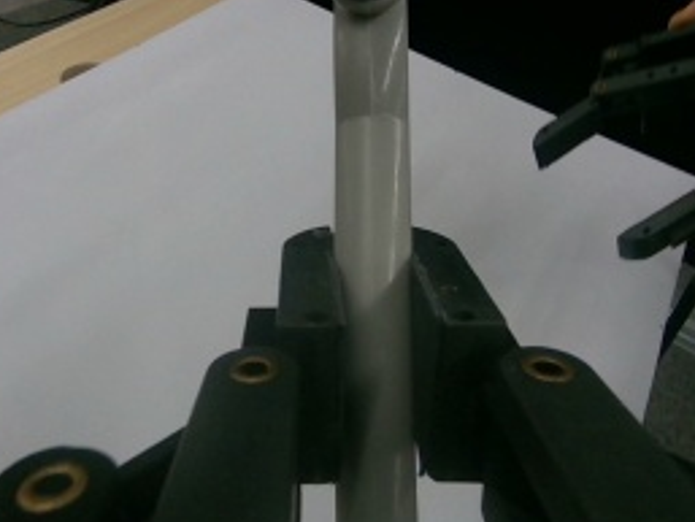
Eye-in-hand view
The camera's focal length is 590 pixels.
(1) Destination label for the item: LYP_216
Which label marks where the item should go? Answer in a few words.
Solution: LYP_216
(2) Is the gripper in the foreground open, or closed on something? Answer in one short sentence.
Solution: The foreground gripper is closed on something.
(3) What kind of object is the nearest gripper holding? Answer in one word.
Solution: Tube
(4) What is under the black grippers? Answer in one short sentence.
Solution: A flat white surface is under the black grippers.
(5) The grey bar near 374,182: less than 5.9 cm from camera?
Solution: nope
